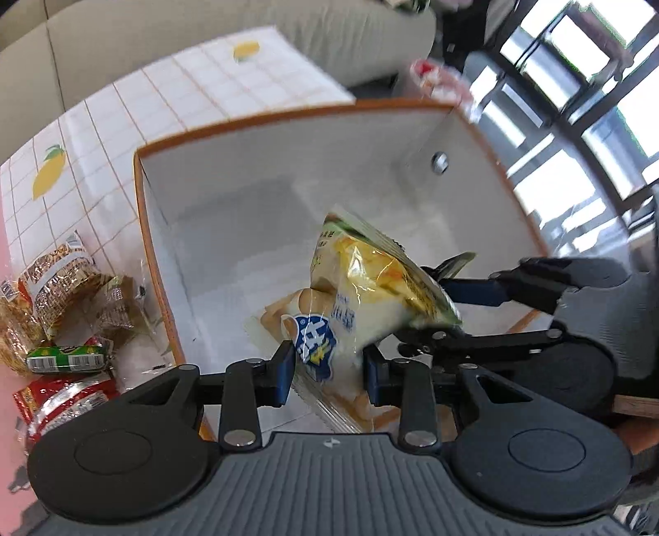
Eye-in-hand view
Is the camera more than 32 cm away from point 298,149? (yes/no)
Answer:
no
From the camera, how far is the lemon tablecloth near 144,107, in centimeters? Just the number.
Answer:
28.7
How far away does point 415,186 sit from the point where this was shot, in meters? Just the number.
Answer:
0.338
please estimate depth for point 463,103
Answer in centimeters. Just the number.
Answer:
75.1
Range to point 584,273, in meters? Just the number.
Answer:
0.143
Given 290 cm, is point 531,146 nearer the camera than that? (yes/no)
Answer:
yes
